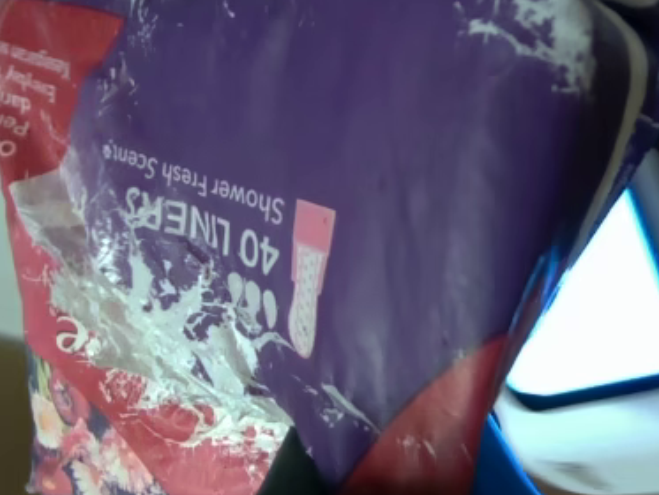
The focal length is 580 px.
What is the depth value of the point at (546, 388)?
I'd say 191mm.
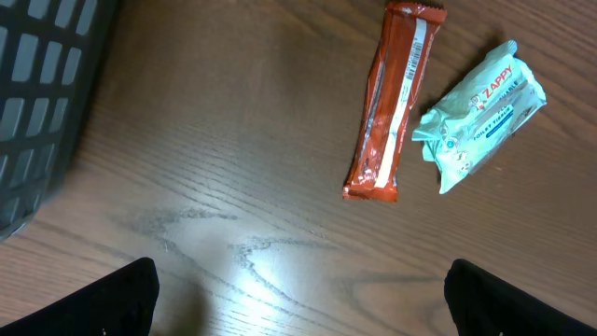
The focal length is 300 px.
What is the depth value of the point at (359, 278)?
I'd say 313mm.
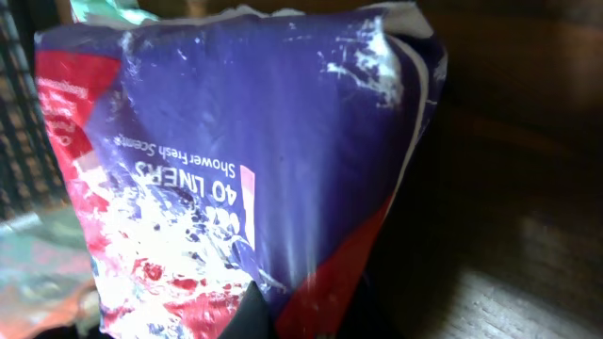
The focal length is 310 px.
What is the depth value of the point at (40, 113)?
I'd say 411mm.
